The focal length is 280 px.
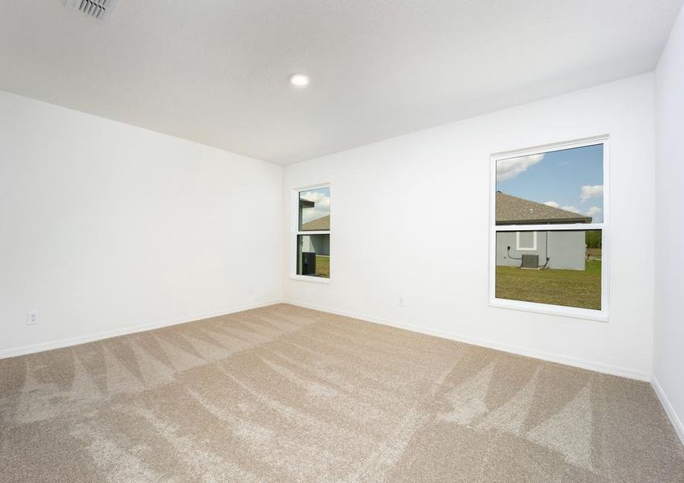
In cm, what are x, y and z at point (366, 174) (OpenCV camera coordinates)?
(37, -100, 420)

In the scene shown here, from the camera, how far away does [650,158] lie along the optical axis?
92.5 inches

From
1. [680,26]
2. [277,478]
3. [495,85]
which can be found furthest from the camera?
[495,85]

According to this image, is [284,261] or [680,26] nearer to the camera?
[680,26]

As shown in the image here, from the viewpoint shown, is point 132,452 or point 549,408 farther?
point 549,408

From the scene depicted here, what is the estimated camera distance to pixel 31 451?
59.9 inches

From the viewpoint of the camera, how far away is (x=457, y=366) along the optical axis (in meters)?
2.62

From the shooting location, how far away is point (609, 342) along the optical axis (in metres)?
2.49

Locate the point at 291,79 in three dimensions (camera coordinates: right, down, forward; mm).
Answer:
(-450, -1439, 2508)

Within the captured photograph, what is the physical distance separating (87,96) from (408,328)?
14.3 feet

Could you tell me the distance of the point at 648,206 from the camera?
2.36 m

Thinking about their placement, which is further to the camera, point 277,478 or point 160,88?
point 160,88

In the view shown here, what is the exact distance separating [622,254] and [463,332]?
1615 millimetres

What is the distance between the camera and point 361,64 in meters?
2.29

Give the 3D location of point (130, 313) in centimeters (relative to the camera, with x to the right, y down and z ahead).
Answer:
(-265, 90, 353)

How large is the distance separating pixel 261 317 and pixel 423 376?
8.69 ft

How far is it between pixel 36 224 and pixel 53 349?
131 centimetres

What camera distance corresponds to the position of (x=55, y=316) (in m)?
3.01

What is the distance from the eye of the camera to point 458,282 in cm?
331

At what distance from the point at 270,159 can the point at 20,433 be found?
427cm

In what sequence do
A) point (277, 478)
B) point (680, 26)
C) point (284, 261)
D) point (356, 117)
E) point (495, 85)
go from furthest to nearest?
point (284, 261) → point (356, 117) → point (495, 85) → point (680, 26) → point (277, 478)

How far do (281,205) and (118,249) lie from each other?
262 cm

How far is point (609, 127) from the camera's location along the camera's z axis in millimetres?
2514
